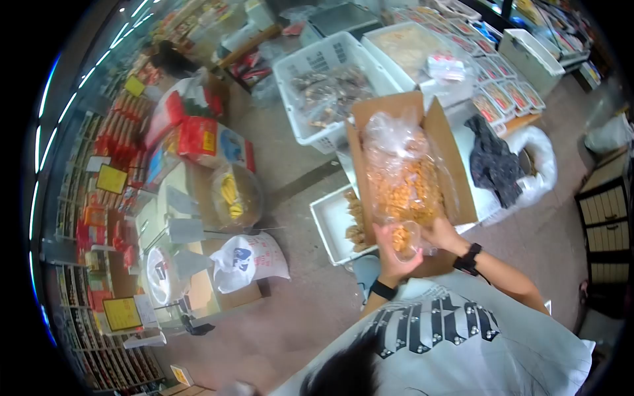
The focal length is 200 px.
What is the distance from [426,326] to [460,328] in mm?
49

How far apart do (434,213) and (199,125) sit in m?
1.56

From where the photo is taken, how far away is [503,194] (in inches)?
19.69

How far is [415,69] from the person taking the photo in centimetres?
55.5

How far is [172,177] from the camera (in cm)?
107.1

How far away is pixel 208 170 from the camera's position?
127.3 centimetres

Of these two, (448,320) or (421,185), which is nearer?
(448,320)

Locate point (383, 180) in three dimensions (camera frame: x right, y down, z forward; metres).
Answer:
(0.148, -0.073, 0.616)

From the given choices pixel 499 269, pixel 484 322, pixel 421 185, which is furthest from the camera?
pixel 421 185

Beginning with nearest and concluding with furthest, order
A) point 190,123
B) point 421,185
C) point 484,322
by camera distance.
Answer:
point 484,322 → point 421,185 → point 190,123

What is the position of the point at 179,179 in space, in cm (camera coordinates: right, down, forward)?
(-107.8, -17.0, 110.9)

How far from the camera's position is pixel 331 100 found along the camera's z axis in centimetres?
60.9

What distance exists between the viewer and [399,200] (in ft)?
2.00

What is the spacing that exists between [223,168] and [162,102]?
865 mm

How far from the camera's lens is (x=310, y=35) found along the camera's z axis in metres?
0.75

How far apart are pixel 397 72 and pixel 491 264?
607mm

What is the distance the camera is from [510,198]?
1.612 feet

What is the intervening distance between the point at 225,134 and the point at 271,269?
1136mm

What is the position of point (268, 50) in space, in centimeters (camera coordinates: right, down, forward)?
(-54.8, -126.0, 125.8)

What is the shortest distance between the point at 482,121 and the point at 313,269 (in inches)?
55.65

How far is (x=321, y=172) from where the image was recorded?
5.073 feet

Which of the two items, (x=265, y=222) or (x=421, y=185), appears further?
(x=265, y=222)

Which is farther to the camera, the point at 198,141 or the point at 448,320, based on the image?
the point at 198,141
